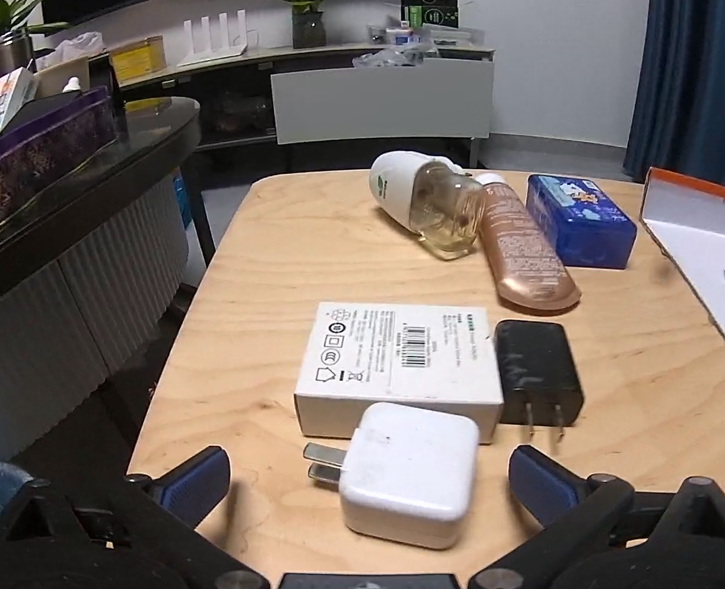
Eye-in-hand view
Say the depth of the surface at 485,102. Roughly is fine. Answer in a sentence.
In this image, the depth of the surface at 485,102 is roughly 109 cm.

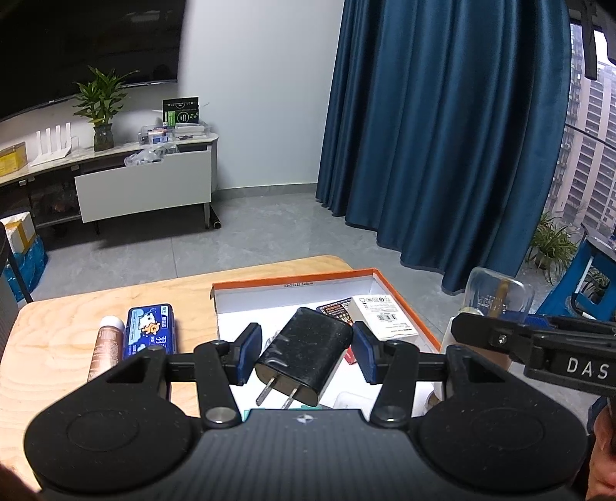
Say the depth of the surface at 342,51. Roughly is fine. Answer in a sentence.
In this image, the depth of the surface at 342,51 is roughly 122 cm.

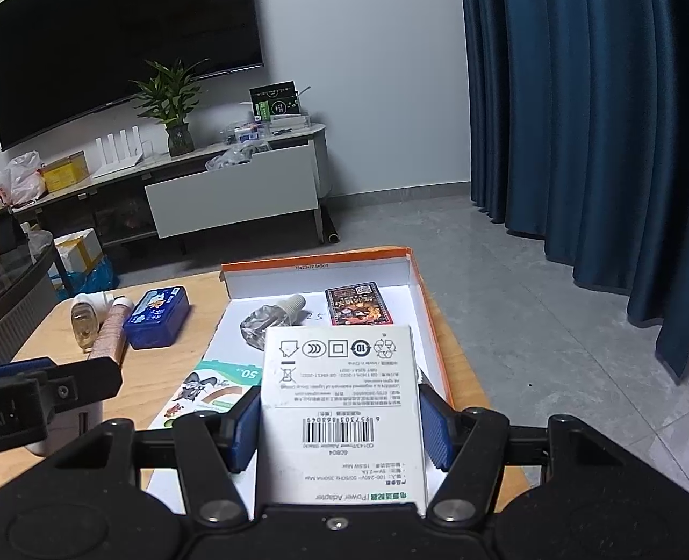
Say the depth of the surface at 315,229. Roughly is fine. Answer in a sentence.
In this image, the depth of the surface at 315,229 is roughly 162 cm.

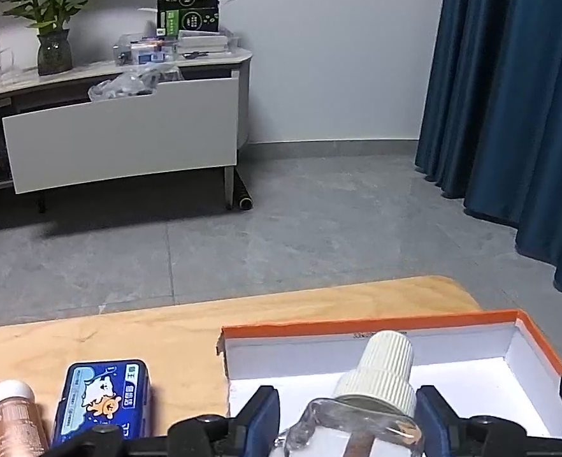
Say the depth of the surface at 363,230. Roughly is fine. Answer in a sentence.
In this image, the depth of the surface at 363,230 is roughly 126 cm.

